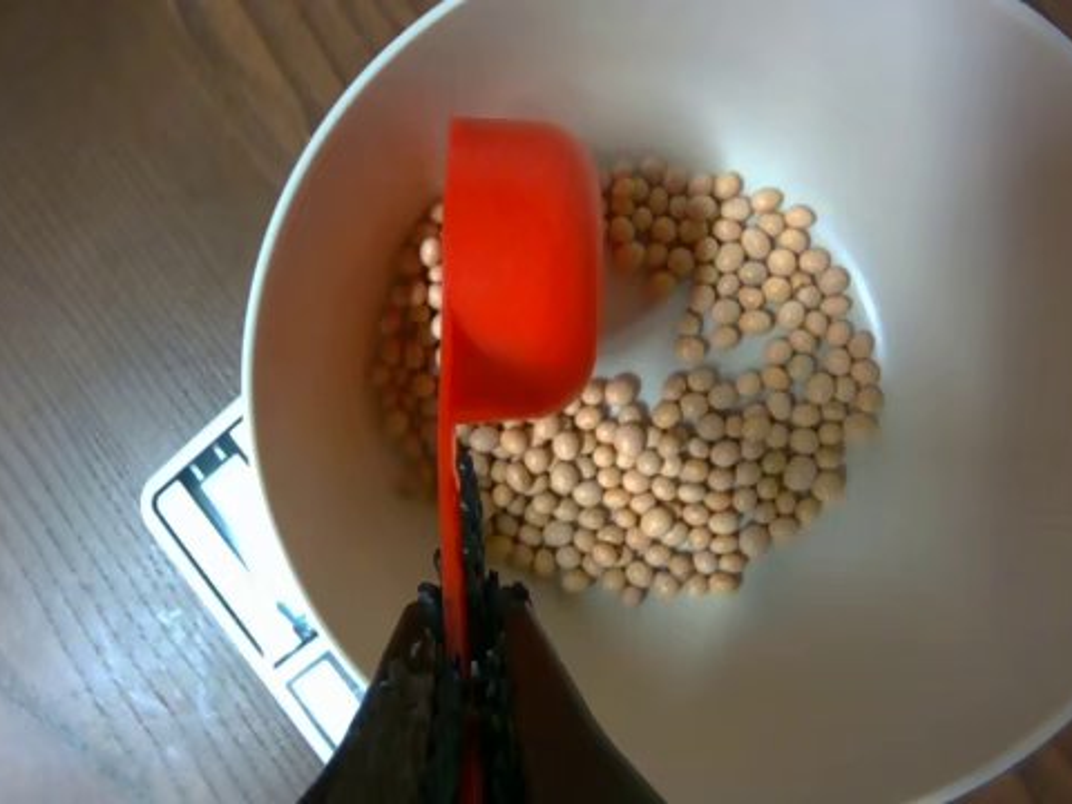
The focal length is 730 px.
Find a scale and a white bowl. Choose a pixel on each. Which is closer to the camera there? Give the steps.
Scale: pixel (202, 499), depth ≈ 23.0 cm
White bowl: pixel (912, 644), depth ≈ 14.8 cm
Comparison: 14.8 < 23.0
Closer to the camera: white bowl
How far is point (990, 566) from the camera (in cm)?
14.6
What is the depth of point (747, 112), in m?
0.17
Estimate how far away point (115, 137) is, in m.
0.25
